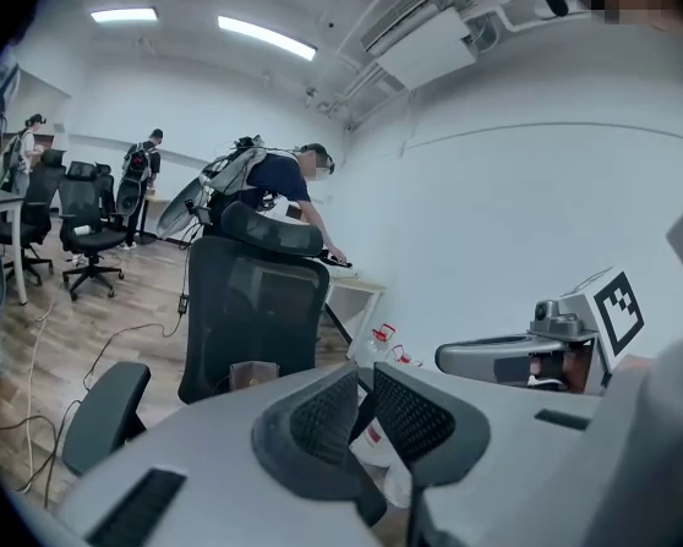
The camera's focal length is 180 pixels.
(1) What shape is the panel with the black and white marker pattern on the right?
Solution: Square
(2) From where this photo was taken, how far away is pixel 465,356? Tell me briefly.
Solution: Somewhere near 12 centimetres.
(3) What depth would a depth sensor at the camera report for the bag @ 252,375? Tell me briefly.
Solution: The camera is 52 centimetres from the bag @ 252,375.
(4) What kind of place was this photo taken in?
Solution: An office-like room
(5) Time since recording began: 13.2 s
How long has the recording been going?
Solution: 13.2 seconds
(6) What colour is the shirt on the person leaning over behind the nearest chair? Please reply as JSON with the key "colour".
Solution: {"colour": "dark blue"}
